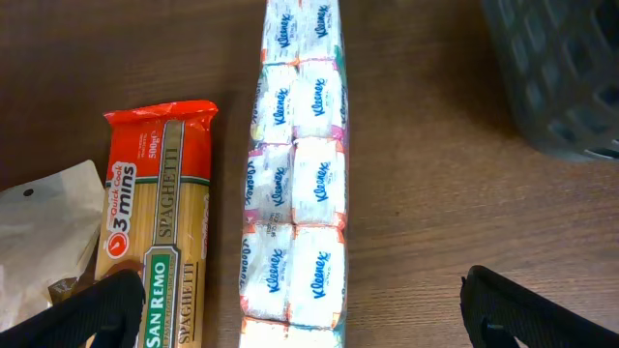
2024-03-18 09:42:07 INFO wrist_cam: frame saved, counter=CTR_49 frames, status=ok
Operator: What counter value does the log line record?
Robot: The log line records a counter value of CTR_49 frames.
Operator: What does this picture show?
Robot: A wooden surface holds a packet of spaghetti, a long strip of Kleenex tissue packs, a pale packet and part of a dark basket with holes, with black gripper tips at the lower edges.
Operator: how far away is the surface at column 368, row 277 from the camera in this shot
Use cm. Format: JSON
Robot: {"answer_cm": 23.2}
Operator: farther from camera: the long Kleenex tissue pack at column 294, row 184 or the red San Remo spaghetti pack at column 159, row 222? Format: JSON
Robot: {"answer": "red San Remo spaghetti pack"}
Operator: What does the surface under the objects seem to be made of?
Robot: Wood
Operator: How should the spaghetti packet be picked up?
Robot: Gently, without bending it
Operator: I need to know if the surface at column 595, row 181 is closer than 10 cm to the camera. Format: JSON
Robot: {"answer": false}
Operator: how far away is the surface at column 273, row 147 from the camera in this shot
Use cm. Format: JSON
Robot: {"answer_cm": 20.4}
